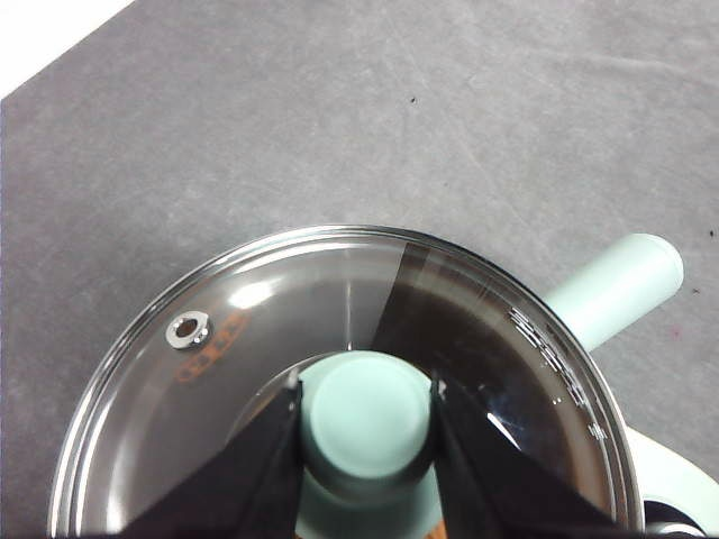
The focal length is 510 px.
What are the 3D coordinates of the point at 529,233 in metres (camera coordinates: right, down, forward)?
(0.114, -0.026, 0.361)

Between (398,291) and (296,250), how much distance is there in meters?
0.039

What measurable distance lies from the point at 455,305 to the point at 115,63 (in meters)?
0.409

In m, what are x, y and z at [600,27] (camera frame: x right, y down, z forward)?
(0.213, -0.223, 0.471)

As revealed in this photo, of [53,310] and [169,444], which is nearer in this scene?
[169,444]

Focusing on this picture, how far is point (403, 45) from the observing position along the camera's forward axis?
45.7 centimetres

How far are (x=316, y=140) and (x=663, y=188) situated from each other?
26.4 cm

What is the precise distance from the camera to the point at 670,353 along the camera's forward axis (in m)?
0.318

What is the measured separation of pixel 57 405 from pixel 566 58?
18.38 inches

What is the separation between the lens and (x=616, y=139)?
0.404 m

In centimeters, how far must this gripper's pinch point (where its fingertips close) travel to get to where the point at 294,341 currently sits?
6.0

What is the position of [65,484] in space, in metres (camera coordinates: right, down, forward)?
(-0.082, 0.058, 0.138)

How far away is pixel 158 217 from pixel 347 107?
0.566 ft

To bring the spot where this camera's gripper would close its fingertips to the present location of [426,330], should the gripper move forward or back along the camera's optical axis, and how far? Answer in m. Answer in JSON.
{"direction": "forward", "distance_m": 0.054}

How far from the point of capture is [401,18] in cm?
47.5

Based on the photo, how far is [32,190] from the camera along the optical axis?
1.227 feet

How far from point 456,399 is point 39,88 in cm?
46.9

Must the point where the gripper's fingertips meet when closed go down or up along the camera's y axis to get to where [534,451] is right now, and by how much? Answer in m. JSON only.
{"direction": "down", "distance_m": 0.027}

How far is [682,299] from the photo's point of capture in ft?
1.104

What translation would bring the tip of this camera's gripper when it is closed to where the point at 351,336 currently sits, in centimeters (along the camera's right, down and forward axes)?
(-0.7, -0.6, 5.7)

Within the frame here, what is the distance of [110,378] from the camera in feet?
0.502

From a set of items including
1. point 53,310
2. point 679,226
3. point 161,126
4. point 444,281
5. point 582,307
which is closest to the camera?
point 444,281

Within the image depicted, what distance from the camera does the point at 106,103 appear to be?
0.417 m

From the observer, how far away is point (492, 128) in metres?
0.409

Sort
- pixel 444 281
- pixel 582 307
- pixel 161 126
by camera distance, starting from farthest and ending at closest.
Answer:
1. pixel 161 126
2. pixel 582 307
3. pixel 444 281

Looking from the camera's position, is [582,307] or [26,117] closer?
[582,307]

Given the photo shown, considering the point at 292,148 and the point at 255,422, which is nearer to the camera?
the point at 255,422
